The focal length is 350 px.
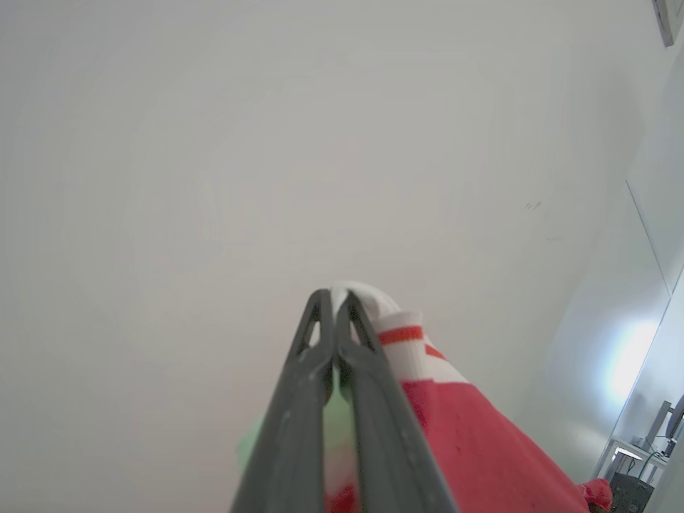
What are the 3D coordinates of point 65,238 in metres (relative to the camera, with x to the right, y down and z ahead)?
(-0.153, -0.010, 0.189)

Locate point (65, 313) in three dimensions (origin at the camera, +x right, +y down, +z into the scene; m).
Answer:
(-0.159, 0.033, 0.197)

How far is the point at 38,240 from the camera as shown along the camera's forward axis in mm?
185

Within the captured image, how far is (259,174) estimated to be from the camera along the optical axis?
23.2 centimetres

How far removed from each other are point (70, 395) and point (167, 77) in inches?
7.88

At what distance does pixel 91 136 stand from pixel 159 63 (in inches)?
2.28

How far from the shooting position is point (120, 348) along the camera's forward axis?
21.3 centimetres

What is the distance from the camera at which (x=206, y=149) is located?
0.693 feet

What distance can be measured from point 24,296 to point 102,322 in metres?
0.044

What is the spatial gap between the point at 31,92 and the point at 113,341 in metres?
0.145

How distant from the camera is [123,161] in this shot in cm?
19.5

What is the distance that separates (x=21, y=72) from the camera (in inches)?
6.79

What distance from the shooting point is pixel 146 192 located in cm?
20.2

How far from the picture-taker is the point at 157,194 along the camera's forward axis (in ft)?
0.671

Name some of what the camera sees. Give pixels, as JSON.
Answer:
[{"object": "white sleeve", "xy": [403, 342]}]
